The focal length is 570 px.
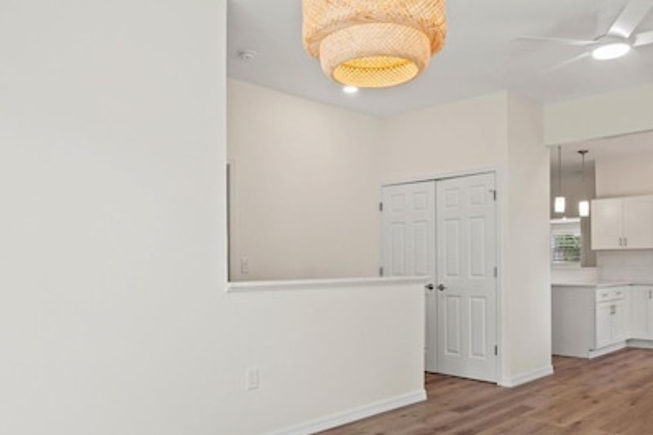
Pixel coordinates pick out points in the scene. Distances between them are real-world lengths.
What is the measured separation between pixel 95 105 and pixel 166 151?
0.42 m

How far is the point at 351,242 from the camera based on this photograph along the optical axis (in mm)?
5902

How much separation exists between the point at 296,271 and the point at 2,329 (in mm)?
3040

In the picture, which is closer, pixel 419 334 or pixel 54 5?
pixel 54 5

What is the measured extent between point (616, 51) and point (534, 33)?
570 mm

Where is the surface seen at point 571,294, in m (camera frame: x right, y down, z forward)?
(2.95, 0.94, 6.78)

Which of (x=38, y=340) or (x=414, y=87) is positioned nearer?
(x=38, y=340)

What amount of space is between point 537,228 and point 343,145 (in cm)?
211

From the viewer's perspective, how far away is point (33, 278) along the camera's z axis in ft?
8.46

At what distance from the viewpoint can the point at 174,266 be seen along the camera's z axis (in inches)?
121

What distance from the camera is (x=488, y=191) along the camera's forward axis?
535 centimetres

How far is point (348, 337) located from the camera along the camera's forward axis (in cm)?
398

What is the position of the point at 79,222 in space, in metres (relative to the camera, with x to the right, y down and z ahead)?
(-1.19, 0.03, 2.75)

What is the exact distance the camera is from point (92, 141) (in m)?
2.83

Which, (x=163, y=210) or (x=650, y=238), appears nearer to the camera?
(x=163, y=210)

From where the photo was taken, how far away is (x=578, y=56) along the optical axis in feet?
14.4

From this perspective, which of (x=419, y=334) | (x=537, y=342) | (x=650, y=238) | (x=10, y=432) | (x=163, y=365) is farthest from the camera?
(x=650, y=238)

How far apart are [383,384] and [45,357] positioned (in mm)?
2483

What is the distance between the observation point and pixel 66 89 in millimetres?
2759

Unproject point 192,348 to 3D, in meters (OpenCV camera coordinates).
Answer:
(-0.74, 0.73, 3.10)

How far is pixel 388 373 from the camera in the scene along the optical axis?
429 centimetres

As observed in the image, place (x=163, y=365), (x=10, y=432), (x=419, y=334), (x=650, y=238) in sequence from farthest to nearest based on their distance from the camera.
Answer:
1. (x=650, y=238)
2. (x=419, y=334)
3. (x=163, y=365)
4. (x=10, y=432)

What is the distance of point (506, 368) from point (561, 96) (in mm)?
2630
